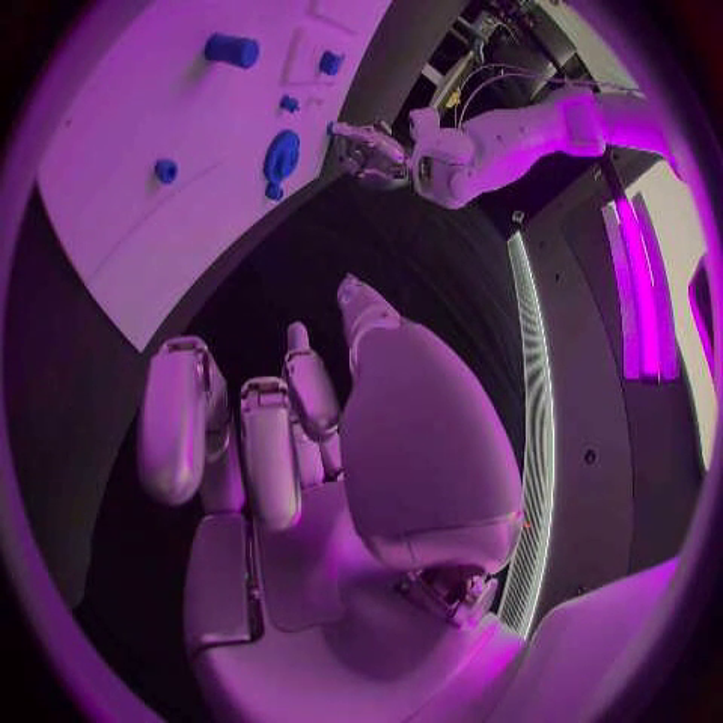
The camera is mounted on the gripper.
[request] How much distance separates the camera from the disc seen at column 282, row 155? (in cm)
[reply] Its depth is about 19.4 centimeters.
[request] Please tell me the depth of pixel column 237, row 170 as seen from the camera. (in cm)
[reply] The depth is 16.1 centimeters.
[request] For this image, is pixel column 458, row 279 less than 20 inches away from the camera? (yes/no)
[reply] No.
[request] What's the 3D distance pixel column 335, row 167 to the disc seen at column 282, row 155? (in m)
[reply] About 0.261 meters, straight-line.
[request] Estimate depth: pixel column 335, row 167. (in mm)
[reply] Pixel column 335, row 167 sits about 396 millimeters away.
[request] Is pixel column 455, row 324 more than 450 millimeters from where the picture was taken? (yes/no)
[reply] Yes.
